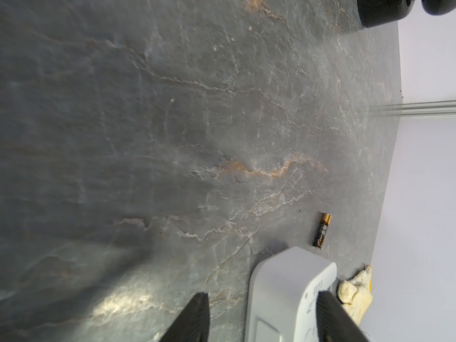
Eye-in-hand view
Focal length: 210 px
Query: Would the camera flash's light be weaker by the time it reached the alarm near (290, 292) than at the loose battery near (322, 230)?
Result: no
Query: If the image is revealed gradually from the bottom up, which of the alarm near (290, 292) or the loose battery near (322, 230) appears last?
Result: the loose battery
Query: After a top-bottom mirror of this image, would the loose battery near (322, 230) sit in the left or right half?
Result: right
